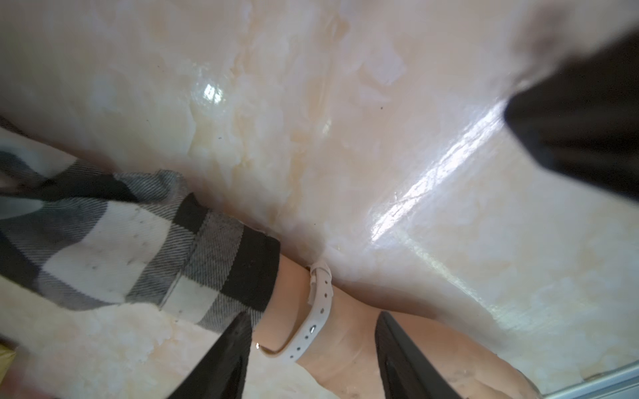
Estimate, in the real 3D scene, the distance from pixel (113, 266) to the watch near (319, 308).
9.6 centimeters
